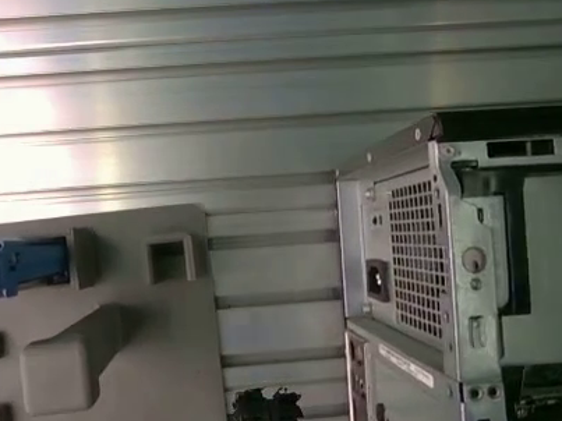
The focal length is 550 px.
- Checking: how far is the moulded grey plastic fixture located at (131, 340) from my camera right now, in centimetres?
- Looks like 35.4cm.
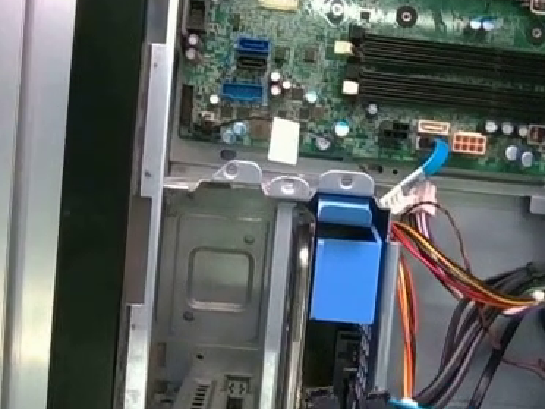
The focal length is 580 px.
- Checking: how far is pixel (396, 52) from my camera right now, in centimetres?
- Looks like 31.4cm.
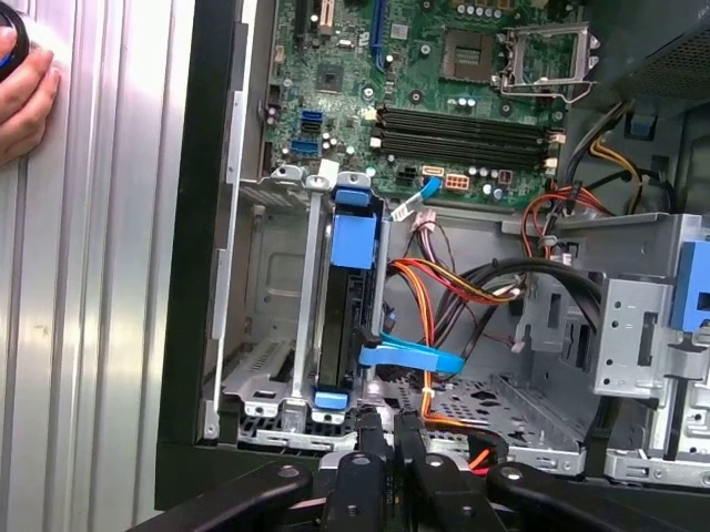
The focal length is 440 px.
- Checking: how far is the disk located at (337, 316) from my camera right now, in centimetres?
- Looks like 23.1cm.
